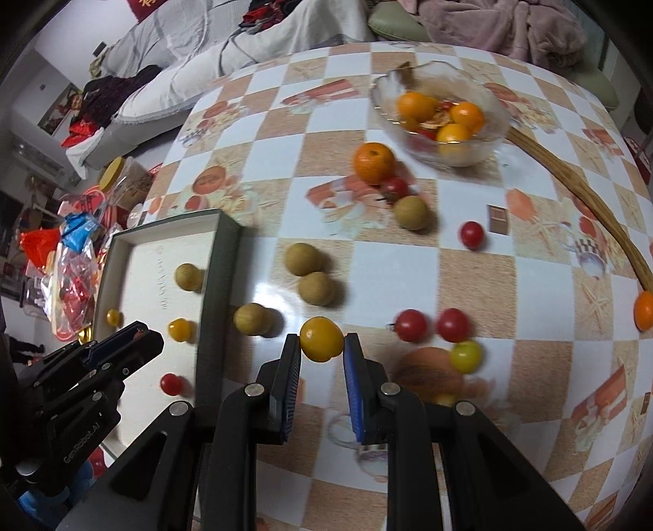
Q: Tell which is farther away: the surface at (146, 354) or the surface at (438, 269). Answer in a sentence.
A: The surface at (438, 269) is more distant.
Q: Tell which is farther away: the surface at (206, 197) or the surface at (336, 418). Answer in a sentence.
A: The surface at (206, 197) is more distant.
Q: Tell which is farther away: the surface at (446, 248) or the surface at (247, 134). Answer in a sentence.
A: The surface at (247, 134) is more distant.
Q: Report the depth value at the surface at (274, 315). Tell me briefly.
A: Roughly 19.3 centimetres from the viewpoint.
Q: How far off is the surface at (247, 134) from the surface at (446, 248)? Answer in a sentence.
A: It's about 26.2 centimetres.
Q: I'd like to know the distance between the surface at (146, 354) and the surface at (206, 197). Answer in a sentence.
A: That's roughly 19.0 centimetres.
